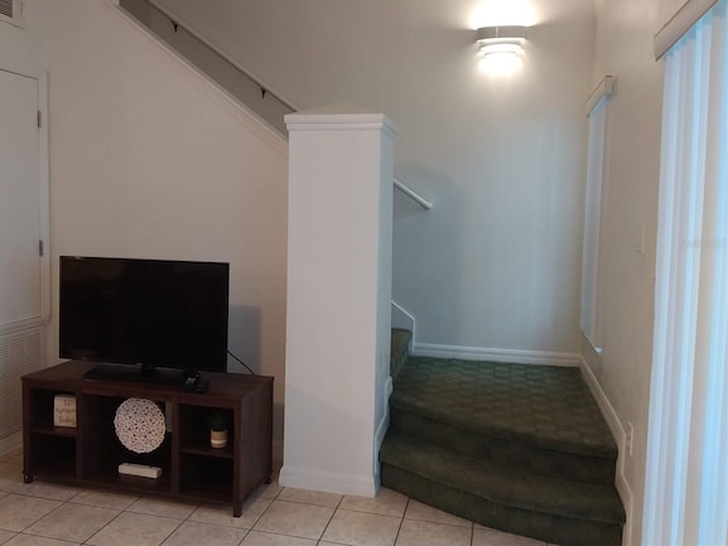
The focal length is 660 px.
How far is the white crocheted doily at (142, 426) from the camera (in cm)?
312.5
